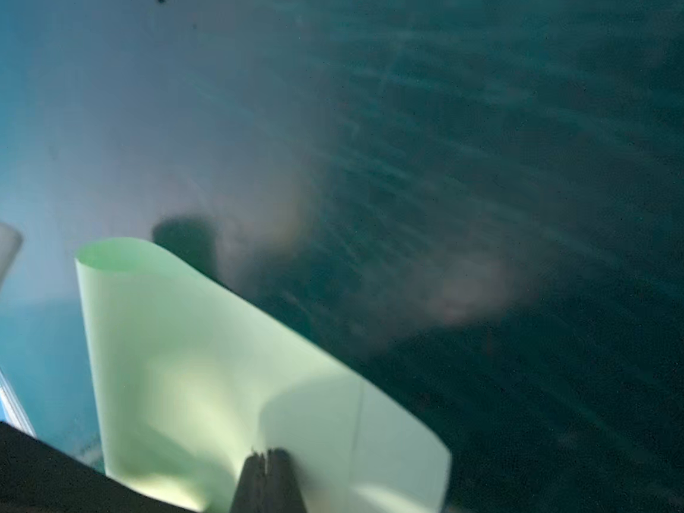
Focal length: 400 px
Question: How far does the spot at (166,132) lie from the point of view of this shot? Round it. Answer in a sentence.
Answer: It's roughly 9 cm from the lens.

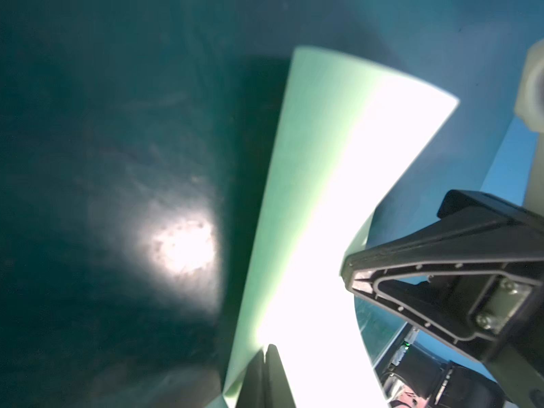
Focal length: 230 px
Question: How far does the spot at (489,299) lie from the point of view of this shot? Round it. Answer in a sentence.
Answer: It's roughly 11 cm from the lens.

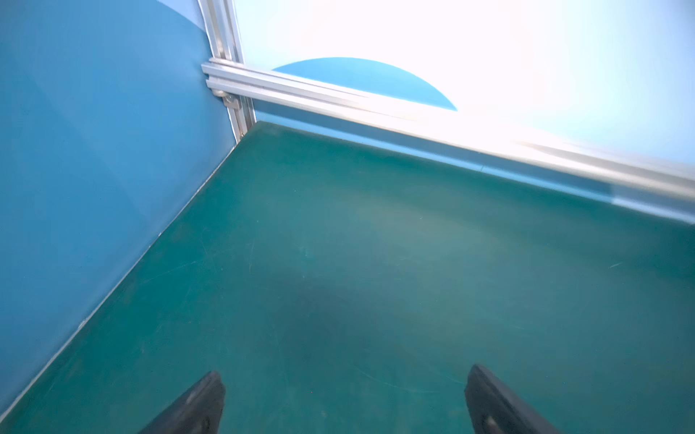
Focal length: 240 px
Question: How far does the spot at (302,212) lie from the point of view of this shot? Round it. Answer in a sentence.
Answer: It's roughly 32 cm from the lens.

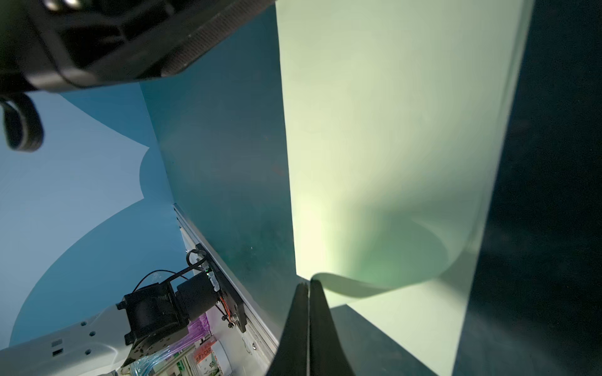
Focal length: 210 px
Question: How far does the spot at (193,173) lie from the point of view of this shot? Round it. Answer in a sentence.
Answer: It's roughly 33 cm from the lens.

